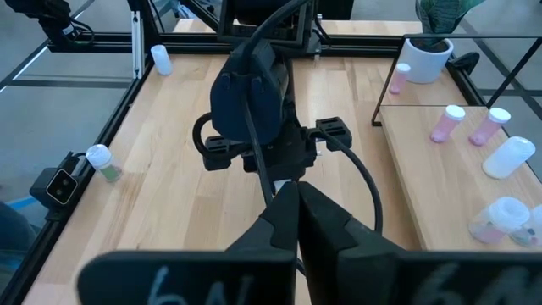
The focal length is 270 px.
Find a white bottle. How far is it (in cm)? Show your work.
Location: (163, 63)
Edge pixels: (155, 45), (167, 75)
Size in pixels = √((167 − 155)² + (75 − 45)²) = 32 px
True size ≈ 7.1 cm
Depth = focal length × true size ÷ size in pixels = 270 × 7.1 ÷ 32 = 59.9 cm
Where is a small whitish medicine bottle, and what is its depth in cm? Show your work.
Location: (98, 155)
Edge pixels: (91, 147), (118, 178)
Size in pixels = √((118 − 91)² + (178 − 147)²) = 41 px
True size ≈ 6.7 cm
Depth = focal length × true size ÷ size in pixels = 270 × 6.7 ÷ 41 = 44.1 cm
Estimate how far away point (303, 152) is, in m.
0.277
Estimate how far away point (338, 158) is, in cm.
48.6
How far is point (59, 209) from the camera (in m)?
0.420
